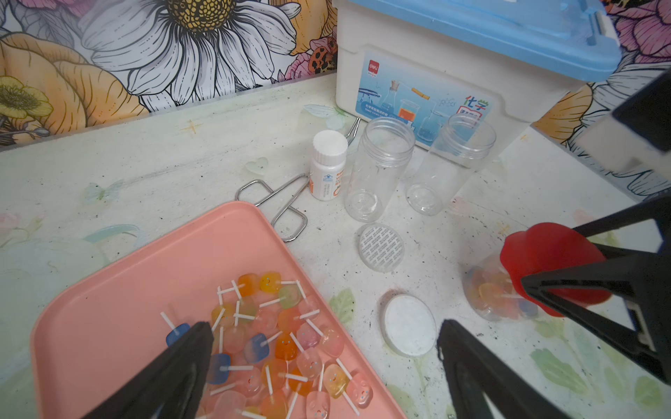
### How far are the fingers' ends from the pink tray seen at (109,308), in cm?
Roughly 25.9 centimetres.

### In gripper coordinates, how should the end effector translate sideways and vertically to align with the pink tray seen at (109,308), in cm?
The gripper should go 21.5 centimetres left and 10.3 centimetres down.

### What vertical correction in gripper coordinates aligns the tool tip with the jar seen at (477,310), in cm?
The up/down move of the end effector in its own frame that lines it up with the jar seen at (477,310) is 12.8 centimetres down.

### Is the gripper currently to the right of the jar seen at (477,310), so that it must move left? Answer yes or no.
no

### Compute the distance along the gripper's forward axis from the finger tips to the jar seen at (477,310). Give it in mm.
118 millimetres ahead.

